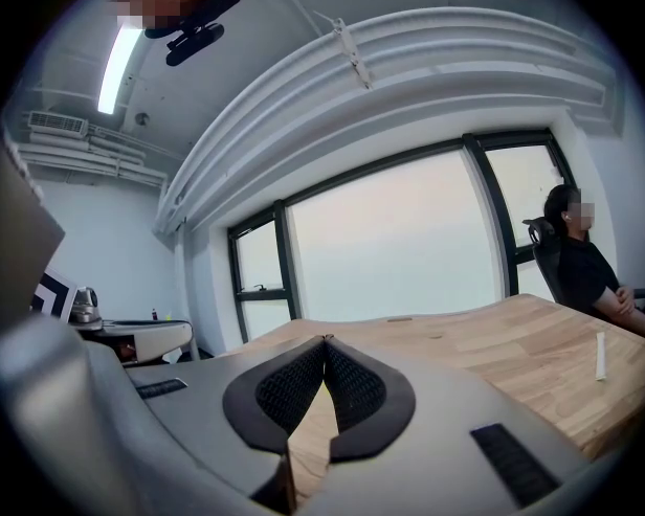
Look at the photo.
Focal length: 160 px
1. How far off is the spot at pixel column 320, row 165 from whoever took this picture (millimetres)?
around 1009 millimetres
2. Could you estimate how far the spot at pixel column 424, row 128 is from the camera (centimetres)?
around 67.6 centimetres
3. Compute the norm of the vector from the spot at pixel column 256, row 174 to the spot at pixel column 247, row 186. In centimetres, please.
around 14.3 centimetres
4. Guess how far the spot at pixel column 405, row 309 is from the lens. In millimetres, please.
around 991 millimetres
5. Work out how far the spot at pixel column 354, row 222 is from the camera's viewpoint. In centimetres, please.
around 116.5 centimetres
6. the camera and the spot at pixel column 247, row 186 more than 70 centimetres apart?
yes
